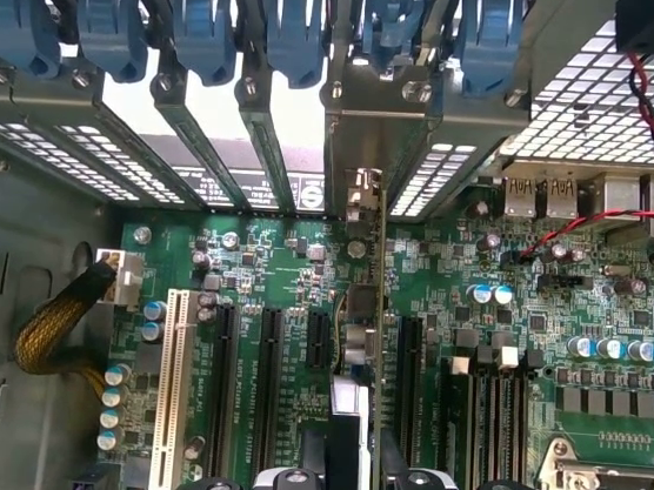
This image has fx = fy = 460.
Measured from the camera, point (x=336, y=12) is 0.101 m away.
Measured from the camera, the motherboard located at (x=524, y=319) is 0.210 m away.
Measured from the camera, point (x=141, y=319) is 0.208 m away.
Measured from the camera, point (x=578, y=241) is 0.214 m away.
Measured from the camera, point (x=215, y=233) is 0.216 m away.
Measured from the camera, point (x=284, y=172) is 0.160 m away.
